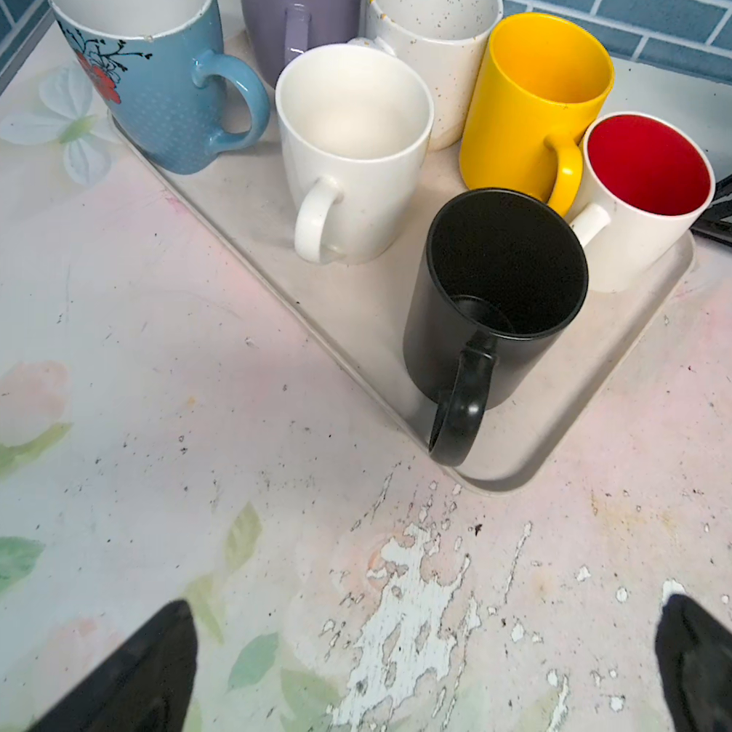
I want to know the distance between the gripper fingertips and the black mug at 508,243.
From the end effector fingertips to the black mug at 508,243 it is 8.4 inches.
fingertips—the handle at 323,194 distance?
The distance separating the handle at 323,194 from the fingertips is 7.5 inches.
Give me the side offset to the red-lined mug at 648,176, measured from the fingertips.
The lateral shift required before the jaws line up with the red-lined mug at 648,176 is 6.1 inches right.
by how far is the red-lined mug at 648,176 above or below the gripper axis in the wrist cam image
The vertical component of the red-lined mug at 648,176's offset from the gripper axis, in the wrist image, is 0.8 inches up.
How far does the TCP still need to travel forward to reach the level of the red-lined mug at 648,176?
The forward offset of the red-lined mug at 648,176 from the gripper's fingertips along the gripper's pointing direction is 11.2 inches.
